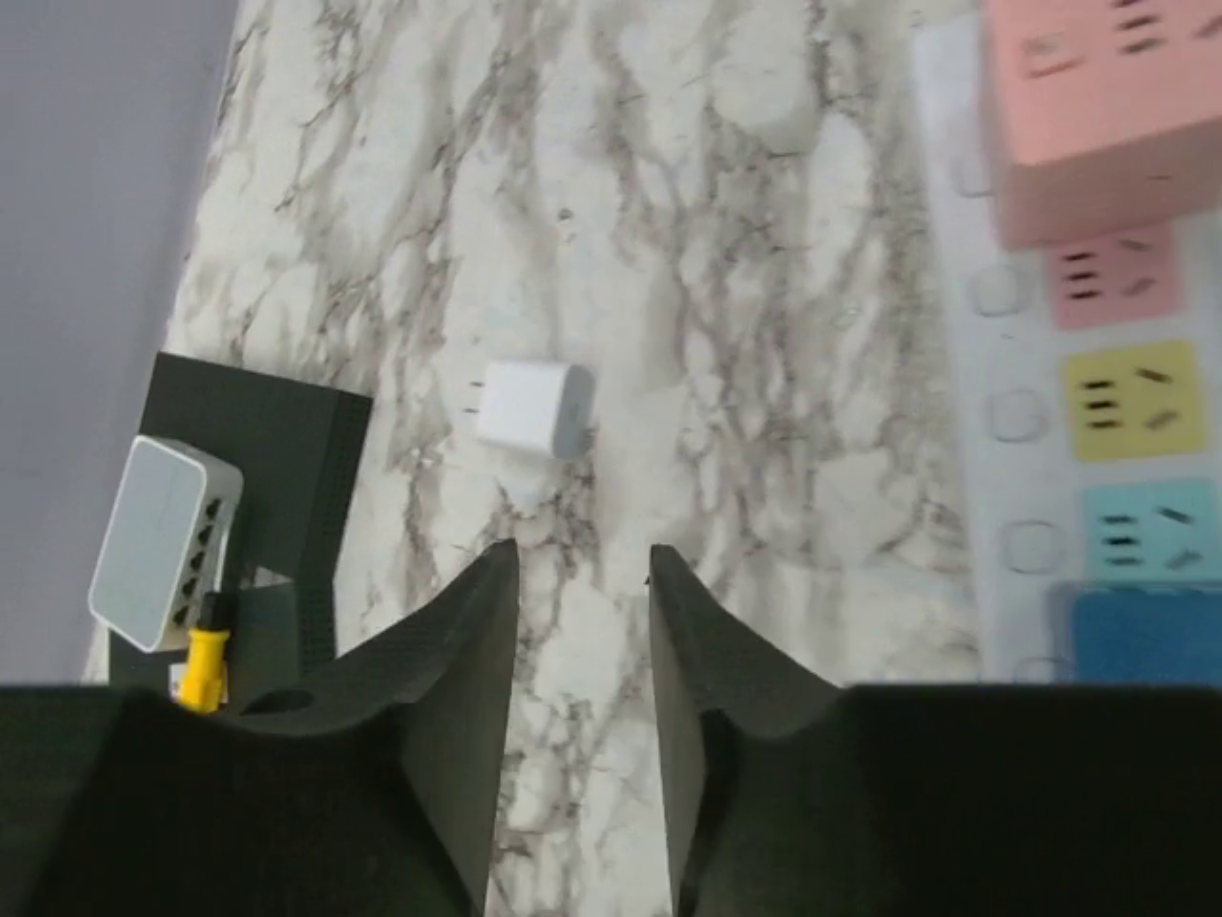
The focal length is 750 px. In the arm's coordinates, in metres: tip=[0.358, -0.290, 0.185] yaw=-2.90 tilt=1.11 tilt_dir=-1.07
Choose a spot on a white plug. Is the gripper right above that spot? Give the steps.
White plug: pixel (537, 405)
Going straight down, the gripper lands at: (789, 581)
Gap right in the image ~ -0.103 m
Gap up in the image ~ 0.077 m
Image right, in the arm's axes = (cos(yaw), sin(yaw)) = (cos(-2.90), sin(-2.90)) = (-0.971, -0.239)
Image up, in the arm's axes = (-sin(yaw), cos(yaw)) = (0.239, -0.971)
Move = gap right * image right + gap up * image up = -0.103 * (-0.971, -0.239) + 0.077 * (0.239, -0.971) = (0.118, -0.050) m
Target = tip + move = (0.358, -0.290) + (0.118, -0.050) = (0.476, -0.340) m
Length of the move = sqrt(0.118**2 + (-0.050)**2) = 0.128 m
Lined up (within 0.02 m)? 0.128 >= 0.02, so no
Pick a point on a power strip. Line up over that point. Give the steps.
Power strip: pixel (176, 505)
Going straight down, the gripper lands at: (789, 581)
Gap right in the image ~ -0.308 m
Gap up in the image ~ 0.041 m
Image right, in the arm's axes = (cos(yaw), sin(yaw)) = (cos(-2.90), sin(-2.90)) = (-0.971, -0.239)
Image up, in the arm's axes = (-sin(yaw), cos(yaw)) = (0.239, -0.971)
Move = gap right * image right + gap up * image up = -0.308 * (-0.971, -0.239) + 0.041 * (0.239, -0.971) = (0.309, 0.034) m
Target = tip + move = (0.358, -0.290) + (0.309, 0.034) = (0.667, -0.256) m
Length of the move = sqrt(0.309**2 + 0.034**2) = 0.311 m
Lined up before the move (within 0.02 m)? 0.311 >= 0.02, so no
